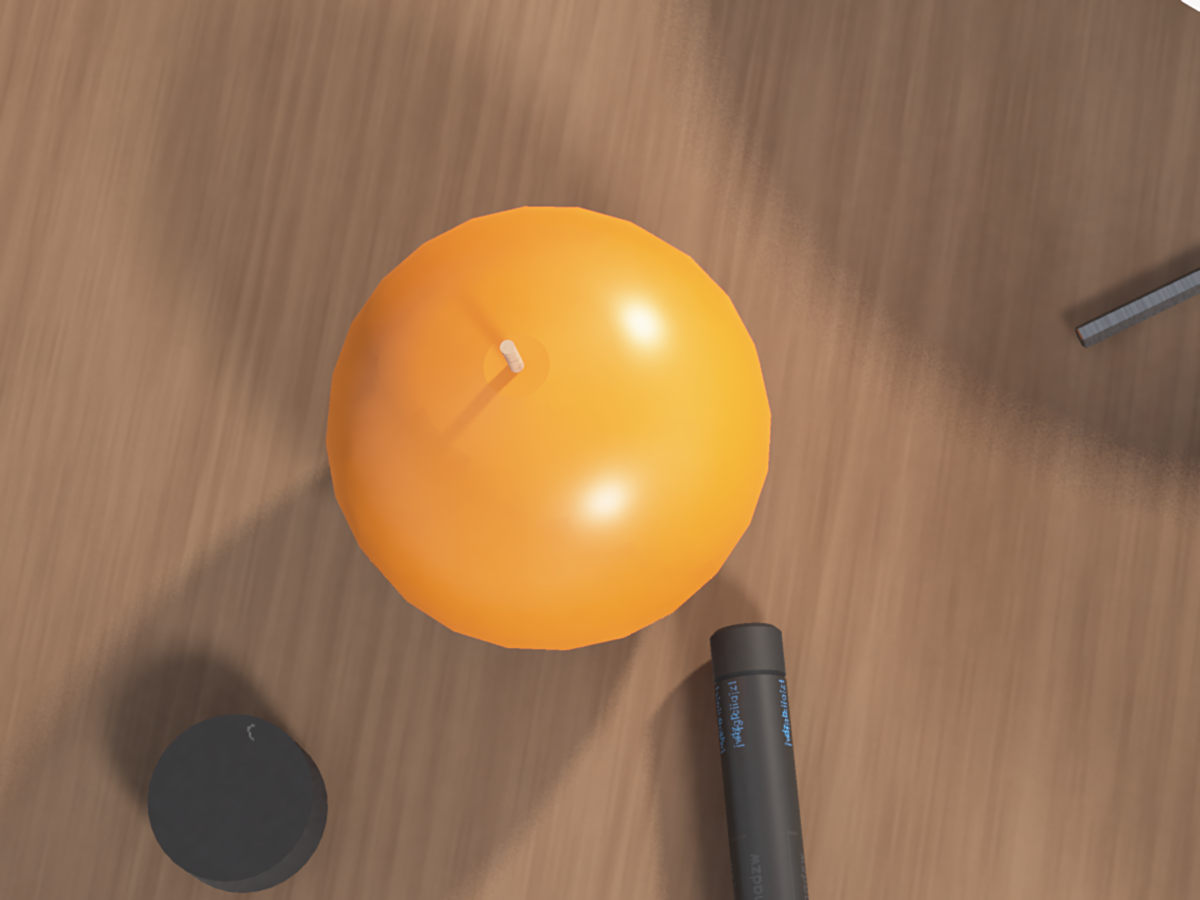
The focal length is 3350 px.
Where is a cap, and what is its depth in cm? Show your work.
Location: (237, 803)
Edge pixels: (174, 741), (300, 867)
Size in pixels = √((300 - 174)² + (867 - 741)²) = 178 px
True size ≈ 3.4 cm
Distance = focal length × true size / size in pixels = 3350 × 3.4 / 178 = 64.0 cm
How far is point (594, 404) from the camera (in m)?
0.574
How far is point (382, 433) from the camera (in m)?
0.584
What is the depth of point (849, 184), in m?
0.657
